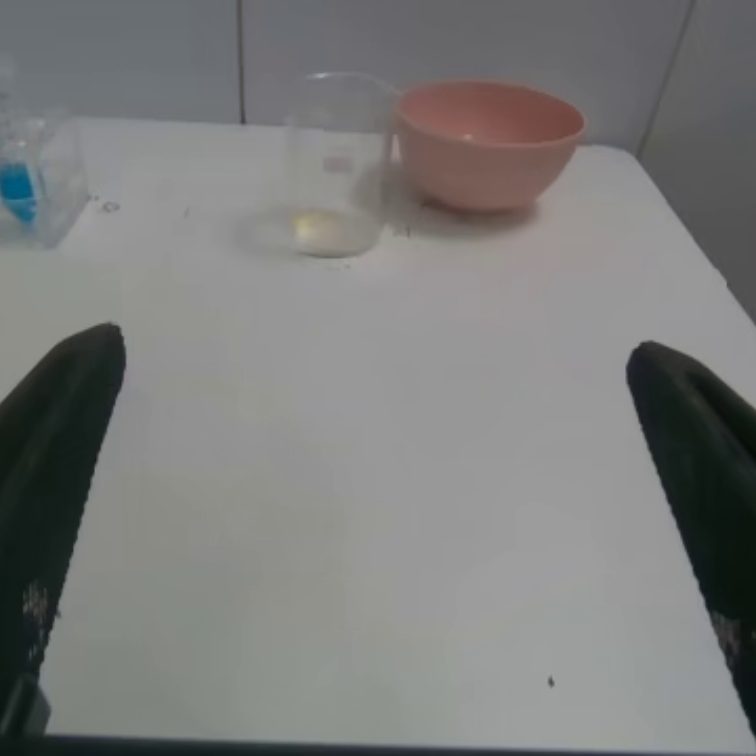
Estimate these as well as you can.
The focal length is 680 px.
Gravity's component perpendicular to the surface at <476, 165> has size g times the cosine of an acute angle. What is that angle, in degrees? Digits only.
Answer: 73
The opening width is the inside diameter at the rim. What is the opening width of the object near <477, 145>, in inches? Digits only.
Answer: 5.5
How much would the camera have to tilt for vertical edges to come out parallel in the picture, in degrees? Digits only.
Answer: 40
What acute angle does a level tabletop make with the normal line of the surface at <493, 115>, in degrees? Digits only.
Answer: 20
